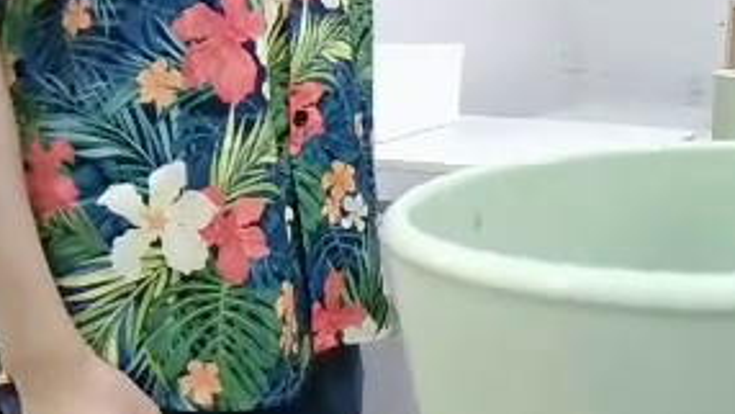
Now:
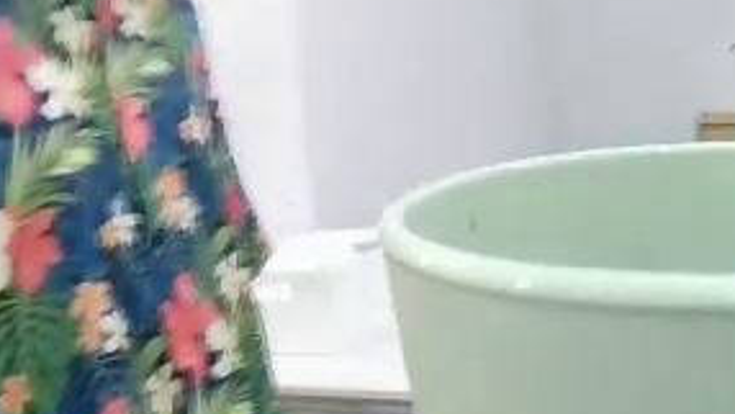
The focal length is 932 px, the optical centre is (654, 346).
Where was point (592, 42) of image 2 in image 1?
out of view
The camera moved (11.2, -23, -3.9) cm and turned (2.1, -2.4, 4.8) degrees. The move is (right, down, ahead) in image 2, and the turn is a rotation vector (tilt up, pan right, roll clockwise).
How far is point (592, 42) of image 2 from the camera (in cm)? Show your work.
In image 1: out of view, so can't triangulate
Estimated depth ≈ 361.7 cm
